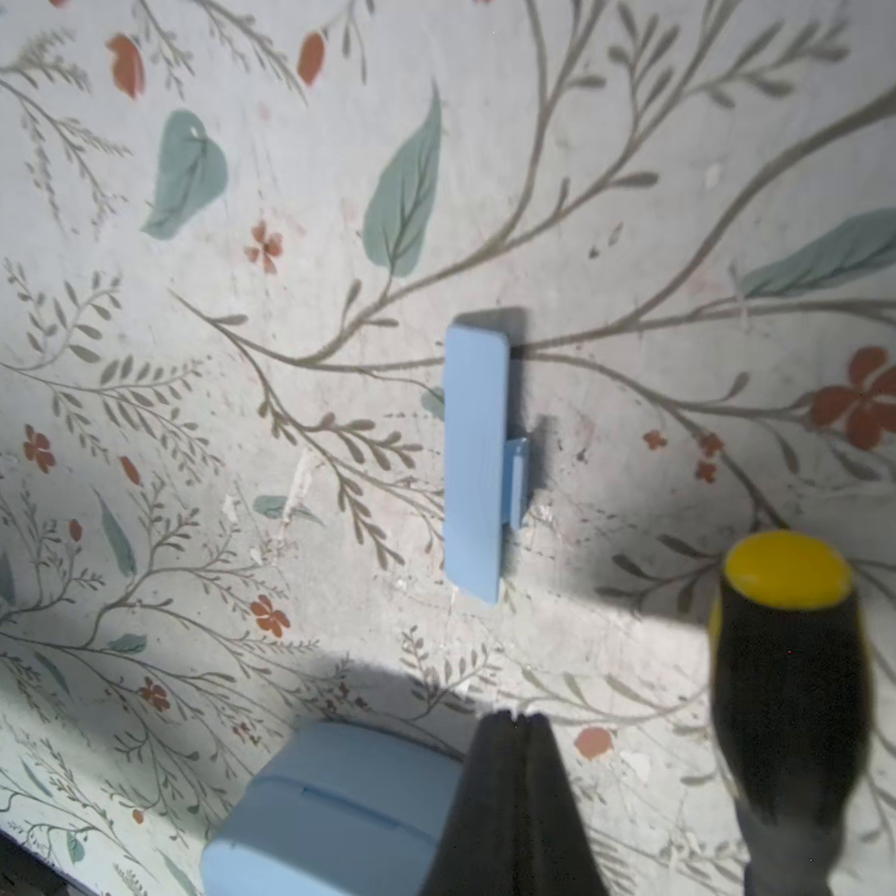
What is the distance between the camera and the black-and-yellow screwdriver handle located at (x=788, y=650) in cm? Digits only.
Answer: 7.8
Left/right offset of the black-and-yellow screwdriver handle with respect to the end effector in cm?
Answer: right: 4.0
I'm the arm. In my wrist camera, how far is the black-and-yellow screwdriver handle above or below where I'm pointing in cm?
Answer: up: 2.7
